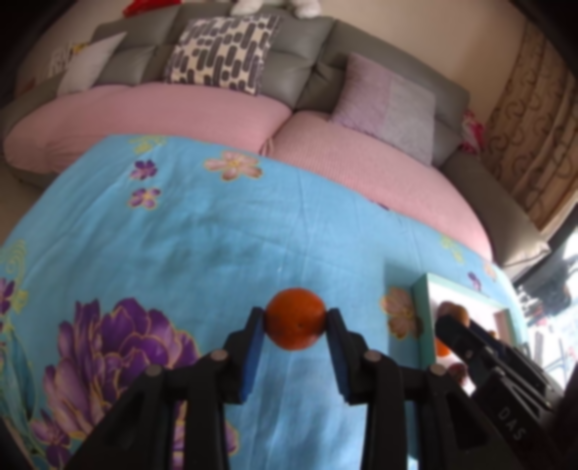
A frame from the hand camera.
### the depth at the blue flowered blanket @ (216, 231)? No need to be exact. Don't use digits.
Two hundred twenty-five millimetres

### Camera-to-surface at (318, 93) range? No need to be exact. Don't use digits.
Six hundred ninety-six millimetres

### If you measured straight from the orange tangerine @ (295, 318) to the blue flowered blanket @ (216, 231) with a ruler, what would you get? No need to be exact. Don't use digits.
One hundred fifty-four millimetres

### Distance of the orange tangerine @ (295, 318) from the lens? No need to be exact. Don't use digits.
One hundred eight millimetres

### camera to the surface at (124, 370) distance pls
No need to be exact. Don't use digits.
One hundred fourteen millimetres

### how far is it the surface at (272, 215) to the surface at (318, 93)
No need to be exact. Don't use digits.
Seven hundred forty millimetres

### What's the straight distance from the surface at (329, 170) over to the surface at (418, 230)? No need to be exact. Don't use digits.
Two hundred five millimetres

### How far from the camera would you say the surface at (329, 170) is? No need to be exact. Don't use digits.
Four hundred eleven millimetres

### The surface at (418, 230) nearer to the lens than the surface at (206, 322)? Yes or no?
No

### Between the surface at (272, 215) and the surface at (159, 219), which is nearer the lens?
The surface at (159, 219)

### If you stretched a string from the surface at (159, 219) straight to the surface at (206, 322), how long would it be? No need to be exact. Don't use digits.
One hundred twenty-six millimetres

